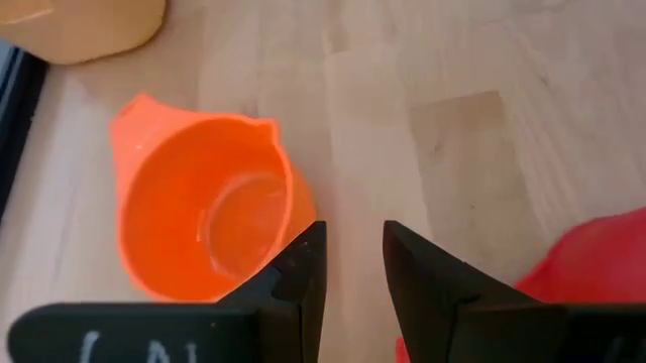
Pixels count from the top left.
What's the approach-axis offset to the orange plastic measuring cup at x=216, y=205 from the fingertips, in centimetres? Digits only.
8
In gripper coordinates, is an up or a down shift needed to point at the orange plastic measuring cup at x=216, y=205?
down
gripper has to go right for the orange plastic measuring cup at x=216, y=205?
No
